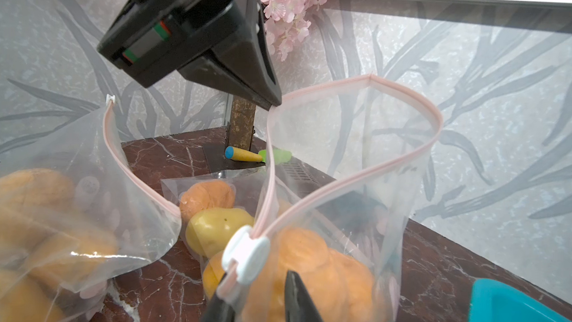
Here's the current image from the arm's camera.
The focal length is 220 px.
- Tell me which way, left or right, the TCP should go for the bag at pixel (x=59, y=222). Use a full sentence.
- With the gripper as reference, the bag at pixel (x=59, y=222) sits to the left.
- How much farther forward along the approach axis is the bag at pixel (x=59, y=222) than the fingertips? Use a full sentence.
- The fingertips would draw even with the bag at pixel (x=59, y=222) after a forward move of 5.5 cm.
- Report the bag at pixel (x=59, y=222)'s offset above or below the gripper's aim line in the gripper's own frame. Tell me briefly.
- It's 2.2 cm down.
